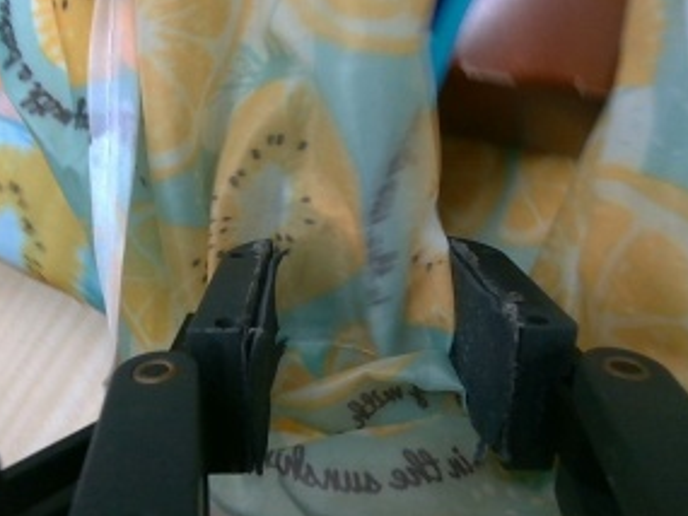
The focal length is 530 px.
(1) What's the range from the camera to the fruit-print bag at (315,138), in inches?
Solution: I'd estimate 3.6 inches.
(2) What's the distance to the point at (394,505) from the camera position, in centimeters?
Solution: Maybe 9.2 centimeters.
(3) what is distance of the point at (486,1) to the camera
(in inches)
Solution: 4.6 inches or so.
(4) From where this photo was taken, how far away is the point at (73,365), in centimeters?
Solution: 17.0 centimeters from the camera.
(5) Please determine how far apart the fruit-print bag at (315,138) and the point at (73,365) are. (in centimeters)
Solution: ~12.9 centimeters
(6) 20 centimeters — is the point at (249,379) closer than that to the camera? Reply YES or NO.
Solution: YES
